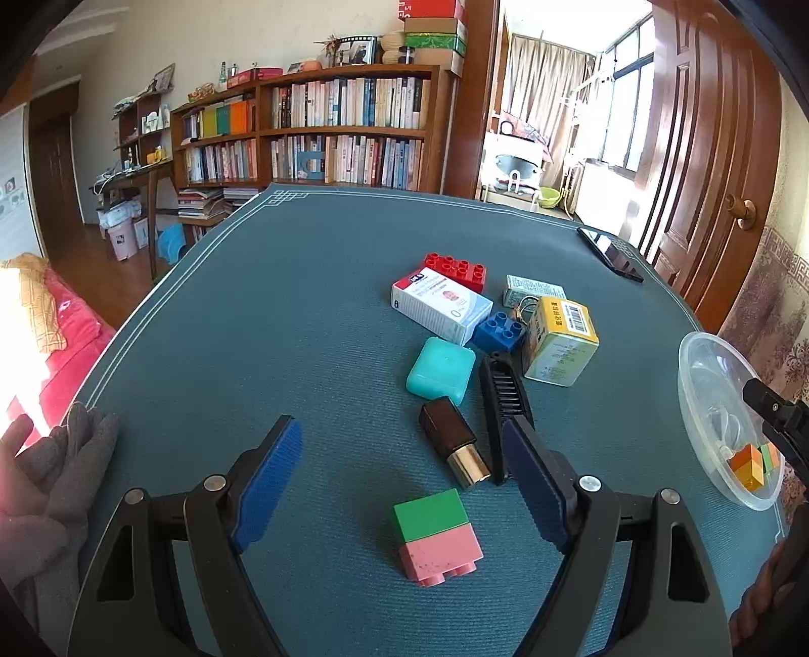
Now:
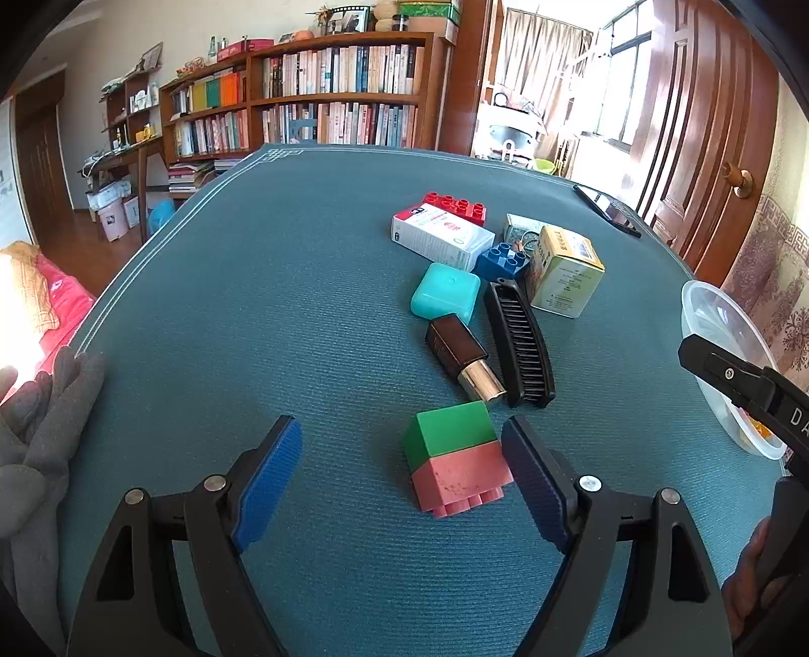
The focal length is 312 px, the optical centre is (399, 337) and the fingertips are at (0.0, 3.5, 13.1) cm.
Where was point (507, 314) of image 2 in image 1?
[499, 391]
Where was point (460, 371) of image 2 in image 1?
[450, 454]
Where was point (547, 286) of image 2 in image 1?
[541, 360]
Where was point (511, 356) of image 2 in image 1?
[499, 436]
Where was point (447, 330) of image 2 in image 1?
[439, 415]
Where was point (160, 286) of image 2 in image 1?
[167, 344]
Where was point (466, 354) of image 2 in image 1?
[456, 438]
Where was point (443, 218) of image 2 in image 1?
[442, 285]
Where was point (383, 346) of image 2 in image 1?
[378, 426]
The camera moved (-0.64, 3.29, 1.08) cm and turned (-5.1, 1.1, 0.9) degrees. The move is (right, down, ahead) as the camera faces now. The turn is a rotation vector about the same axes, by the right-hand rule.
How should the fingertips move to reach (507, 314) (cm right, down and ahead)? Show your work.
In image 1: (499, 391)
Lens distortion: too large to triangulate
Depth ≈ 19.6 cm
Right of the camera ≈ 7.1 cm
Down from the camera ≈ -1.6 cm
Offset = (right, down, depth) - fingertips = (7.1, -1.6, 19.6) - (0.0, 3.5, 13.1) = (7.1, -5.1, 6.5) cm
Between the fingers? no
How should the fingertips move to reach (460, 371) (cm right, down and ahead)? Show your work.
In image 1: (450, 454)
Lens distortion: too large to triangulate
Depth ≈ 16.0 cm
Right of the camera = (x - centre x) · depth / focal length = (460 - 399) · 16.0 / 312 = 3.1 cm
Down from the camera = (y - centre y) · depth / focal length = (371 - 337) · 16.0 / 312 = 1.7 cm
Offset = (right, down, depth) - fingertips = (3.1, 1.7, 16.0) - (0.0, 3.5, 13.1) = (3.1, -1.8, 2.9) cm
Between the fingers? no
